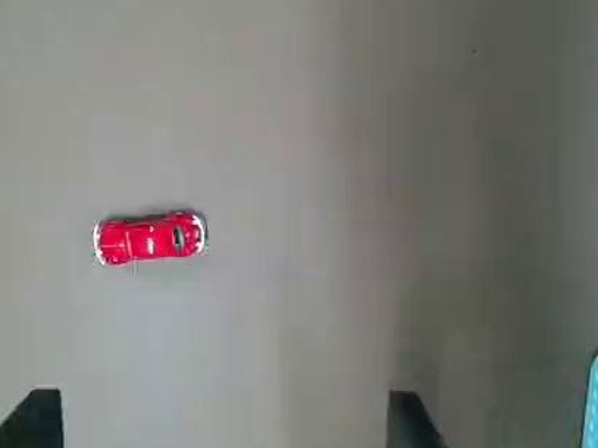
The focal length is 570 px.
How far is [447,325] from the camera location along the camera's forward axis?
64.6cm

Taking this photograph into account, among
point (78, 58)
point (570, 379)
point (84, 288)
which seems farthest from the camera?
point (570, 379)

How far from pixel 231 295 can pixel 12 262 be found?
243 millimetres

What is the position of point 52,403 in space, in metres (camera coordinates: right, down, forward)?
(-0.059, 0.043, 0.133)

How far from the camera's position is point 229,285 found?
624 millimetres

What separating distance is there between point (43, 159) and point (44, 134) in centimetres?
2.7

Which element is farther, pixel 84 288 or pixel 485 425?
pixel 485 425

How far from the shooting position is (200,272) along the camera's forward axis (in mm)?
619

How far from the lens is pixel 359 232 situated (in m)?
0.62

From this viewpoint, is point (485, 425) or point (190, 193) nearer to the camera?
point (190, 193)

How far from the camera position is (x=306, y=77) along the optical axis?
59.5 cm

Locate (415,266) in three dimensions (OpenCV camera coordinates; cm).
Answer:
(12.6, 4.6, 63.3)

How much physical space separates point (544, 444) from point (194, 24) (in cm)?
60.9

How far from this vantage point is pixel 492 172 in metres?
0.62

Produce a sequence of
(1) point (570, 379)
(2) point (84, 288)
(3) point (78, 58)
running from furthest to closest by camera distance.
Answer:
1. (1) point (570, 379)
2. (2) point (84, 288)
3. (3) point (78, 58)

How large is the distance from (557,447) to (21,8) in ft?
2.50

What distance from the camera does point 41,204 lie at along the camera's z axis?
596 mm

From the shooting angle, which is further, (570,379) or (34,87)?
(570,379)

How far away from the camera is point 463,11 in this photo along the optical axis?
23.44 inches

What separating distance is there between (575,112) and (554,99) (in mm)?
27

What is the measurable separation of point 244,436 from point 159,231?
0.853 ft

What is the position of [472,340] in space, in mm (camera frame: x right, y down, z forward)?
(192, 129, 650)

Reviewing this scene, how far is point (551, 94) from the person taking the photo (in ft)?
2.01
